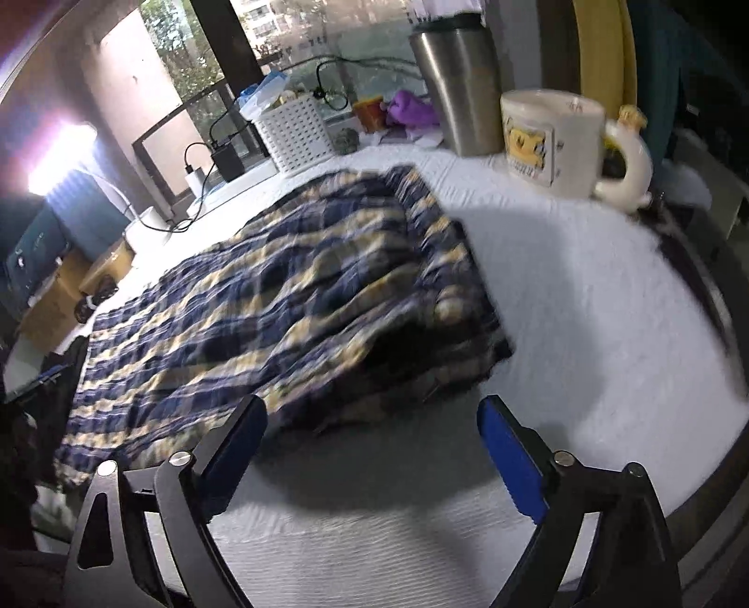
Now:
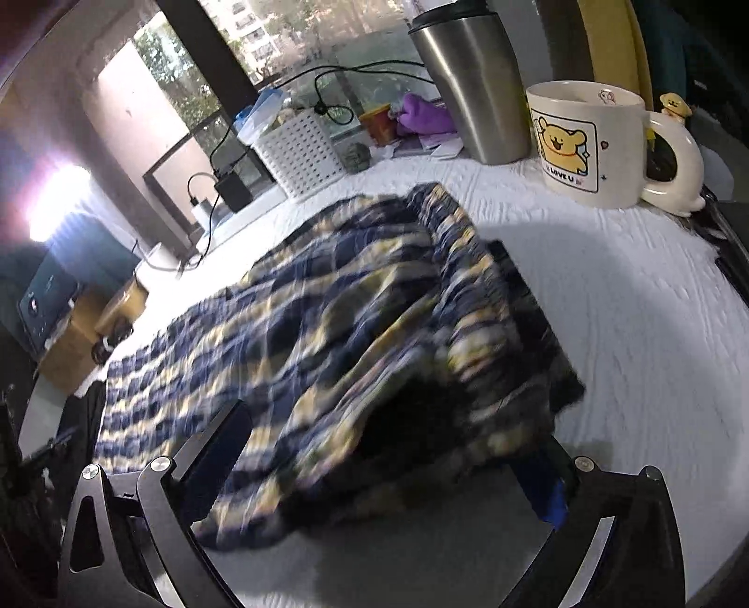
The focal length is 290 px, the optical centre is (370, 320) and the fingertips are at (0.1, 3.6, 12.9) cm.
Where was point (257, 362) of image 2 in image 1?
[250, 298]
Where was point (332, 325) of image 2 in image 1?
[321, 269]
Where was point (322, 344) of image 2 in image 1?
[309, 282]
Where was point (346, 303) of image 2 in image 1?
[335, 254]
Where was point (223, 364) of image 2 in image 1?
[218, 302]
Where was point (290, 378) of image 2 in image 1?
[279, 310]
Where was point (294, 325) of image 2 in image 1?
[283, 268]
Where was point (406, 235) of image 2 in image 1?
[385, 208]
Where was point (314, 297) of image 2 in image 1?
[303, 248]
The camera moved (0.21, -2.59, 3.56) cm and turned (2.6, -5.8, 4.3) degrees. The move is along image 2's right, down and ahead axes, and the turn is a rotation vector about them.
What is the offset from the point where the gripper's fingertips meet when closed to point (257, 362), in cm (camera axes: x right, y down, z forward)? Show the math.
Same point in image 1: (250, 298)
Lens distortion: too large to triangulate
Estimated depth ≈ 16.0 cm
Right of the camera ≈ -6.7 cm
Down from the camera ≈ 2.5 cm
From the fingertips = (right, down, depth) - fingertips = (-6.7, 2.5, 16.0) - (0.1, 3.6, 12.9) = (-6.8, -1.1, 3.1) cm
Would the fingertips close on that exact spot? no
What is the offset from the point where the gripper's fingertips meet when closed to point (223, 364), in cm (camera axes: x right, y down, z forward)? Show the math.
Same point in image 1: (218, 302)
Lens distortion: too large to triangulate
Estimated depth ≈ 17.3 cm
Right of the camera ≈ -9.8 cm
Down from the camera ≈ 2.9 cm
From the fingertips = (right, down, depth) - fingertips = (-9.8, 2.9, 17.3) - (0.1, 3.6, 12.9) = (-9.9, -0.7, 4.4) cm
Would the fingertips close on that exact spot? no
